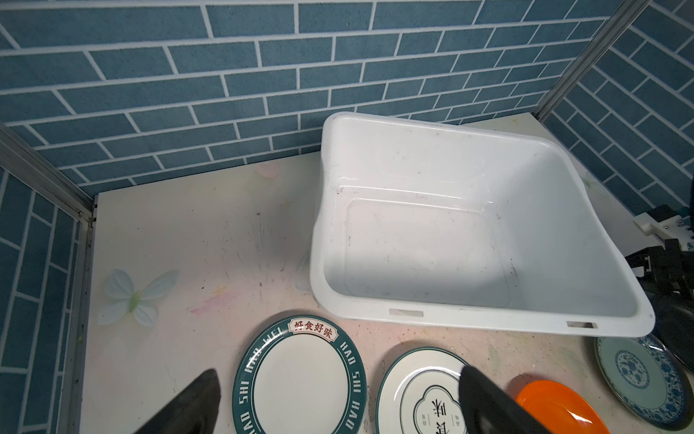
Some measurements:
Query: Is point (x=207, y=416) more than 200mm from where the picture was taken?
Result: no
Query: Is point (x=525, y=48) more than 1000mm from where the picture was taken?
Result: no
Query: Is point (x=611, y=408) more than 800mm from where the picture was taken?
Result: no
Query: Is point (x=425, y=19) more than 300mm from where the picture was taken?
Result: yes
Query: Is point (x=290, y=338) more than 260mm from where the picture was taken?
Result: yes
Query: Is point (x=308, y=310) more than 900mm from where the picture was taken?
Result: no
